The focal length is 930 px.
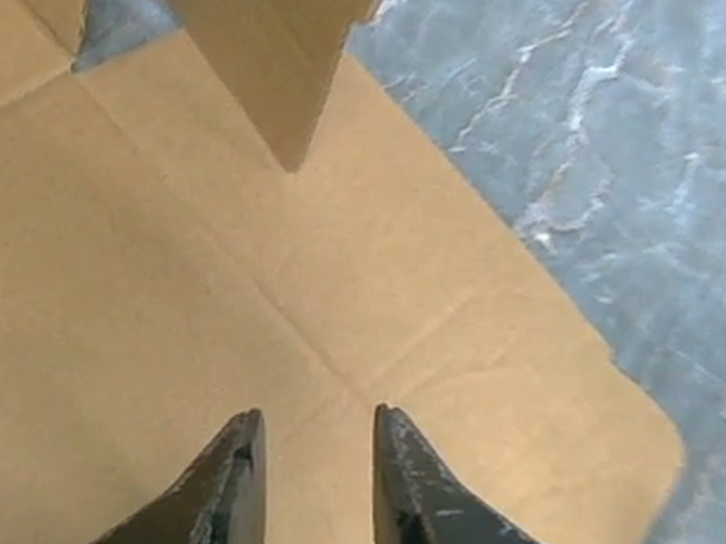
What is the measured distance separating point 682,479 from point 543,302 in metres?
0.06

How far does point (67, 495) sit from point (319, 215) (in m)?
0.09

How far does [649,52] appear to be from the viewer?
11.41 inches

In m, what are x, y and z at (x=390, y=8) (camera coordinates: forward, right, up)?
(0.264, 0.007, 0.074)

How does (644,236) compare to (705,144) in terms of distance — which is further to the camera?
(705,144)

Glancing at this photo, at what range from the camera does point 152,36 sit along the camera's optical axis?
0.24m

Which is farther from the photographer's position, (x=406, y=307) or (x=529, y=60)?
(x=529, y=60)

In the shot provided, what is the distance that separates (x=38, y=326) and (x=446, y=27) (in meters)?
0.14

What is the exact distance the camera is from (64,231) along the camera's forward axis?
0.21 metres

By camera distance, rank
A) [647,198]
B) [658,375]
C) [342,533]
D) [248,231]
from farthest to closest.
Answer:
[647,198], [658,375], [248,231], [342,533]

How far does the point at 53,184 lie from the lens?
0.692ft

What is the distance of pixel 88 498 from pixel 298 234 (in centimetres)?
8.0

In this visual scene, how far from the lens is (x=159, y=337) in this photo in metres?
0.20

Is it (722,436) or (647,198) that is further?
(647,198)

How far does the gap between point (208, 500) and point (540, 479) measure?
0.13 m

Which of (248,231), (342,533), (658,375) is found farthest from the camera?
(658,375)

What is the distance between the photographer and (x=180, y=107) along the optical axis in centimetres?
23.0

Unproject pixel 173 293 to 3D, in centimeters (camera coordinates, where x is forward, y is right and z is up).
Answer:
(20.9, -4.3, -0.5)

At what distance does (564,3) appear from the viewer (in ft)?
0.94

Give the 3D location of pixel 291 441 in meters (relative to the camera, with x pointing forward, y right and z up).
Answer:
(0.204, -0.016, -0.038)

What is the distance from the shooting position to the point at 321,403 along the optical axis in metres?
0.21

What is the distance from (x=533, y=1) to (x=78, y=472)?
0.19 metres

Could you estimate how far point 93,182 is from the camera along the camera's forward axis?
0.21 metres
